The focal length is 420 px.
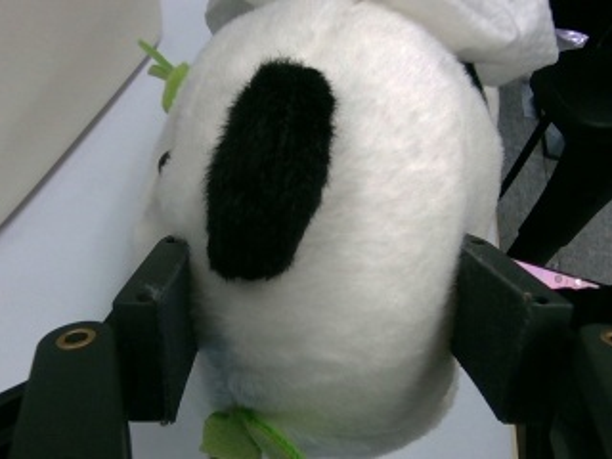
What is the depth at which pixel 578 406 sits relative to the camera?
0.07 metres

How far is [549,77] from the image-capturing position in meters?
0.35

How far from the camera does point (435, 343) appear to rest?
90 millimetres

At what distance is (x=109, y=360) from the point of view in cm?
6.0

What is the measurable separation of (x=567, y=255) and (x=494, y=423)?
1.06 metres

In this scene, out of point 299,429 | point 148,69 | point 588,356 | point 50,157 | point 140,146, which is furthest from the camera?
point 148,69

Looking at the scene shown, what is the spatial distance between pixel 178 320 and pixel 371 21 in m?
0.07

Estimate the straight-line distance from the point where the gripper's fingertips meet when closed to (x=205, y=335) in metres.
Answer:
0.04

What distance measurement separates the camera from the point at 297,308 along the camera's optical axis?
0.08 m

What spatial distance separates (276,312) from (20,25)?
21.3 cm

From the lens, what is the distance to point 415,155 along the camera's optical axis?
83mm

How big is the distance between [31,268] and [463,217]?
0.24 metres

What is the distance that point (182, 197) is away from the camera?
0.09m

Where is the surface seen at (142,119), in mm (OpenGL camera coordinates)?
(-120, 81, -298)

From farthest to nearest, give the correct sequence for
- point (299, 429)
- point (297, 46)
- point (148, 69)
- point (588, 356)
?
point (148, 69)
point (299, 429)
point (297, 46)
point (588, 356)

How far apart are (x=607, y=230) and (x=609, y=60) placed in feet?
3.31

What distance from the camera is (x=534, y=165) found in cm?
126.6

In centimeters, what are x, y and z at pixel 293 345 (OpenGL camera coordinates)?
(-0.3, -2.3, -8.1)

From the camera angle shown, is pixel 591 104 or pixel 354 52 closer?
pixel 354 52

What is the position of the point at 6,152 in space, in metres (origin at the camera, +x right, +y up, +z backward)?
(-0.167, 0.043, -0.220)

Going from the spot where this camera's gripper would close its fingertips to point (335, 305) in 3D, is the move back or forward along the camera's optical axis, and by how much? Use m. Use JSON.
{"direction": "back", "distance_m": 0.034}

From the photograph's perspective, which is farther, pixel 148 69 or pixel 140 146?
pixel 148 69

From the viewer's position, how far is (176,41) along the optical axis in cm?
34.3

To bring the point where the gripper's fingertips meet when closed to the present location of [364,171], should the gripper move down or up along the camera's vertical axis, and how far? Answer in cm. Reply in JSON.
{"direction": "up", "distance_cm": 1.9}

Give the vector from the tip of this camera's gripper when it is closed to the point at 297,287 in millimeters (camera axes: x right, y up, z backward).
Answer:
(-5, -4, 34)

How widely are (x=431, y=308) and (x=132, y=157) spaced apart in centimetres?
25.1

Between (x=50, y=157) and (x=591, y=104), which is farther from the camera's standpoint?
(x=591, y=104)
